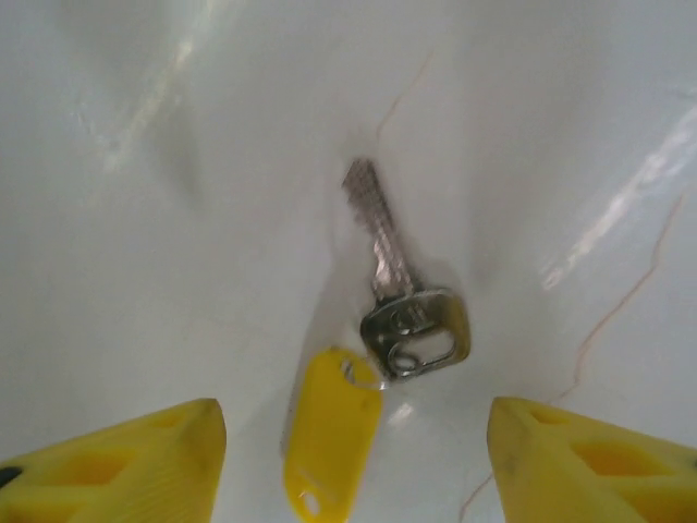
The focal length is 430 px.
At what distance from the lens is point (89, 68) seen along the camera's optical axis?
9.9 cm

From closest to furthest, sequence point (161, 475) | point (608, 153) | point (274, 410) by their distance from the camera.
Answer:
point (161, 475) → point (608, 153) → point (274, 410)

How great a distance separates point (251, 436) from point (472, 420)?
2.25 inches

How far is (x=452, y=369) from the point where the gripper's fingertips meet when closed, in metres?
0.03

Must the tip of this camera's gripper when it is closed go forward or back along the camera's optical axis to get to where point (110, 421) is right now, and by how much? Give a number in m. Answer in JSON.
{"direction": "forward", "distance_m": 0.024}

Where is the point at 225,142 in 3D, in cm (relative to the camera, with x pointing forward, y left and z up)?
(9.8, 2.8, 2.7)

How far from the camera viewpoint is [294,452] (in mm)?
110

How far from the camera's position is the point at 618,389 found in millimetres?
99

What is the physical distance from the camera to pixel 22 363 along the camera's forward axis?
11.7 cm

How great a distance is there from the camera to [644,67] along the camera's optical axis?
0.09 meters

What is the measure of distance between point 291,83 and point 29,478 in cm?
8.6

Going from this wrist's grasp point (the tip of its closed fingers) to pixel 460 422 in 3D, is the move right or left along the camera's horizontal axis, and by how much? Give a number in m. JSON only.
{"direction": "right", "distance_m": 0.026}

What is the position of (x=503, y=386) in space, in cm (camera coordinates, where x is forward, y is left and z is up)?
(10.2, -3.7, -3.0)

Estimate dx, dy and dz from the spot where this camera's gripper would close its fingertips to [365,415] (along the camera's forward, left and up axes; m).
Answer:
(0.009, -0.002, -0.002)

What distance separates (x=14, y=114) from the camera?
4.06 inches

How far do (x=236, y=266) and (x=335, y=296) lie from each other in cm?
2.5

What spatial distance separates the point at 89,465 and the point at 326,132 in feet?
0.26

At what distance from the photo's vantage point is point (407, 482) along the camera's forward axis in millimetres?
110

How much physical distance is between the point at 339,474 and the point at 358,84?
93 millimetres

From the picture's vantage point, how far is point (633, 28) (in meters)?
0.08

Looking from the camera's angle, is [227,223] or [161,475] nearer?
[161,475]

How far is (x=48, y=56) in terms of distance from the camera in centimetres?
9.9

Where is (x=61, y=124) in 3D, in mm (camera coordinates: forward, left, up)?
(102, 69, 33)

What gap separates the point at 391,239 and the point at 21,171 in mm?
94

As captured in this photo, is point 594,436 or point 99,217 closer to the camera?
point 594,436

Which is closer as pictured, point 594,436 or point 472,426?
point 594,436

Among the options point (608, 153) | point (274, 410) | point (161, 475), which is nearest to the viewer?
point (161, 475)
